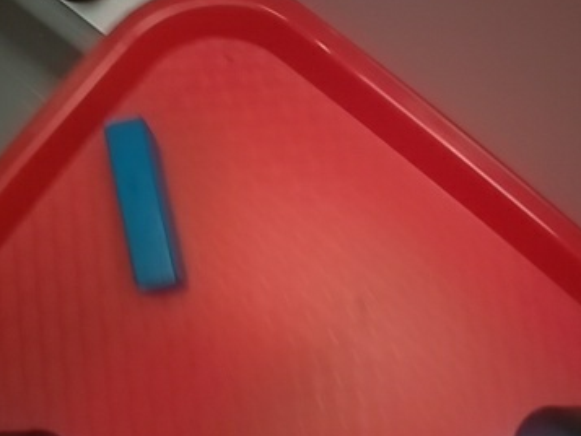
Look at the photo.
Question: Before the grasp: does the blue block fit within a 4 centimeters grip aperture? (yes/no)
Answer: Yes

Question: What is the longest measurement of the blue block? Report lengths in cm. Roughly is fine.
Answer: around 7 centimeters

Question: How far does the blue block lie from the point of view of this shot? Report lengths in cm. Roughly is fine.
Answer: Around 23 centimeters.

